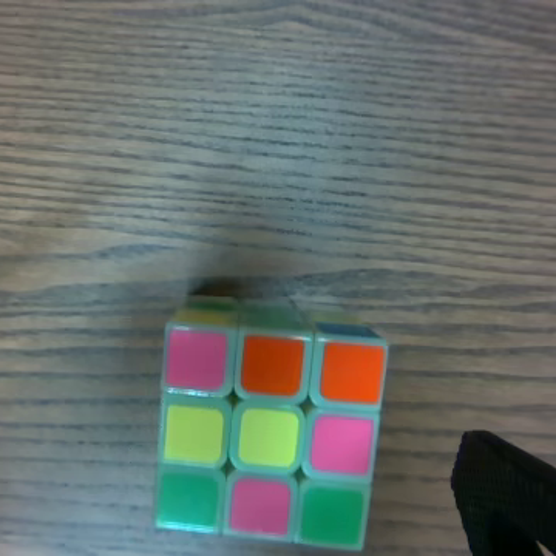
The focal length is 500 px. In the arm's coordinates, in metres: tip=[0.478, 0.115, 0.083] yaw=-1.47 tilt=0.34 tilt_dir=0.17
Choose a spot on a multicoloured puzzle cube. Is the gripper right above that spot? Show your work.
Multicoloured puzzle cube: at (272, 371)
Going straight down, the gripper lands at: (211, 403)
Error right in the image: about 0.015 m
Error up in the image: about 0.008 m
Image right, in the arm's axes = (cos(yaw), sin(yaw)) = (cos(-1.47), sin(-1.47)) = (0.101, -0.995)
Image up, in the arm's axes = (-sin(yaw), cos(yaw)) = (0.995, 0.101)
Move = error right * image right + error up * image up = 0.015 * (0.101, -0.995) + 0.008 * (0.995, 0.101) = (0.009, -0.014) m
Goal = tip + move = (0.478, 0.115) + (0.009, -0.014) = (0.487, 0.101) m
Distance to move = sqrt(0.009^2 + (-0.014)^2) = 0.017 m
Lined up (within 0.02 m)? 0.017 < 0.02, so yes
